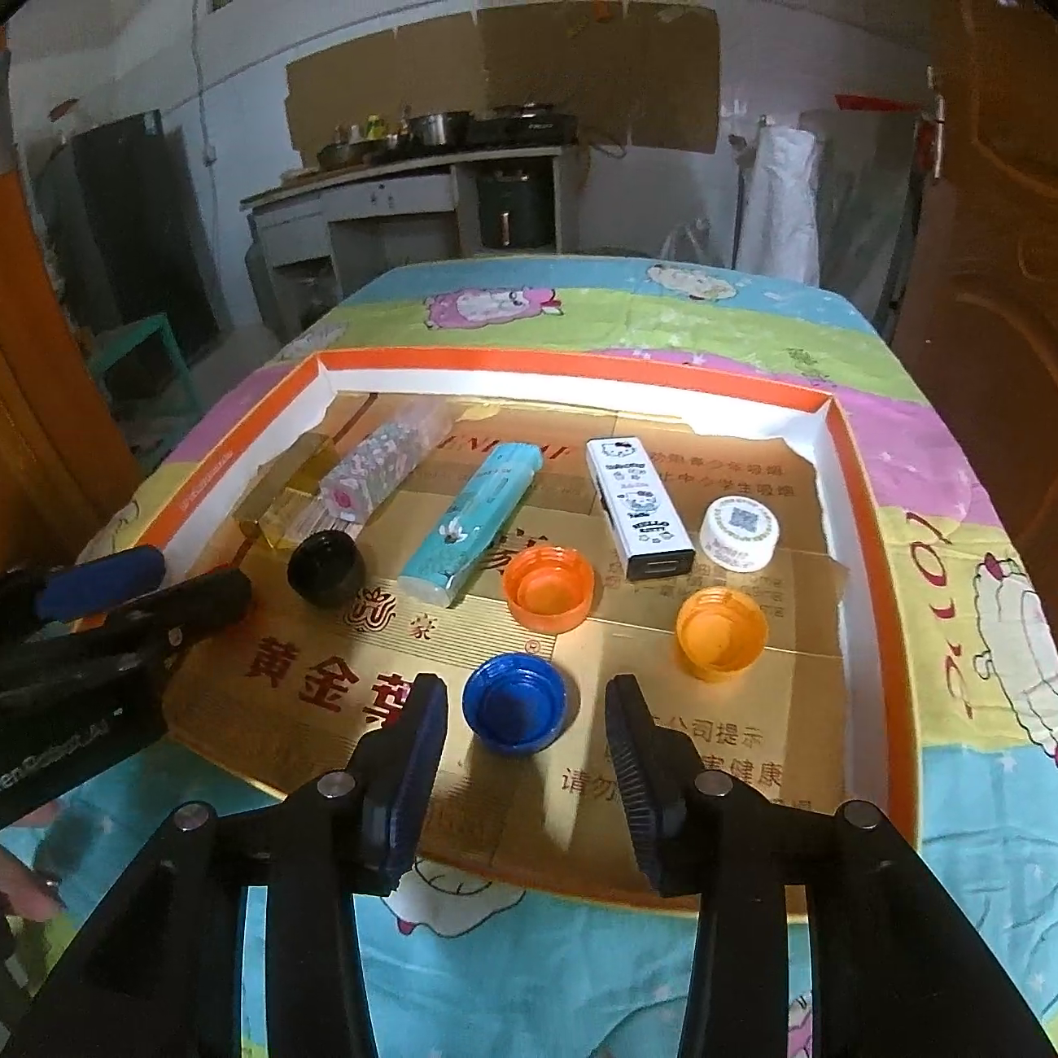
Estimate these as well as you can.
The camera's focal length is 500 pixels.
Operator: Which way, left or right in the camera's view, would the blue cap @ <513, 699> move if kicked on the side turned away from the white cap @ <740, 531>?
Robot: right
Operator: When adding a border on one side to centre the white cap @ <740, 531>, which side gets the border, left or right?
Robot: right
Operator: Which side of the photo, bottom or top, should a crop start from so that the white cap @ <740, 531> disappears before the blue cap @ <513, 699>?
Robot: top
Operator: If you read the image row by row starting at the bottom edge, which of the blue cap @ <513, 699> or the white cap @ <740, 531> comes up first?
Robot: the blue cap
